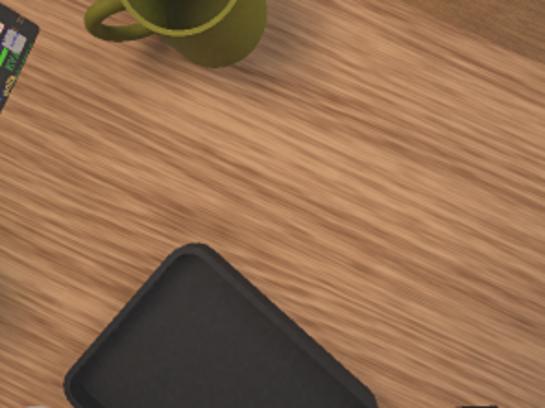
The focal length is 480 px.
Please compute the straight-line distance between the spot at (431, 34) and the tray @ (222, 397). Measure in cm. Digits only.
31.2
Estimate the true distance between the spot at (28, 233) and the spot at (518, 290). Measure in cm. Digits only.
37.7
Estimate the camera's range to the spot at (102, 172). Measure in cm. Digits only.
37.2
How far does the spot at (56, 111) lie from the point of view of this shot? Measure in cm. Digits only.
37.3
